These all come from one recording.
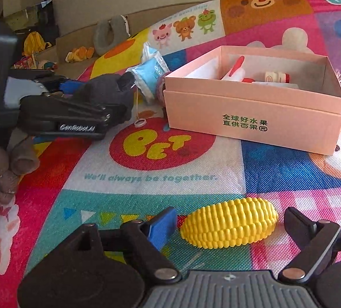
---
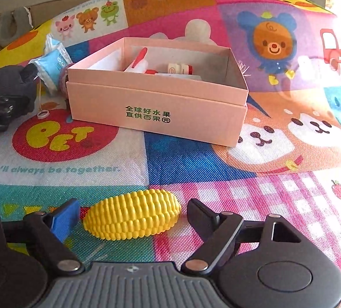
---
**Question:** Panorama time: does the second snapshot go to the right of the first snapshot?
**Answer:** yes

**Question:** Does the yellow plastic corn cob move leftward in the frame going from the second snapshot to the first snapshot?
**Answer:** no

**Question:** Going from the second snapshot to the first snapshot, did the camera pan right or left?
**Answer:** left

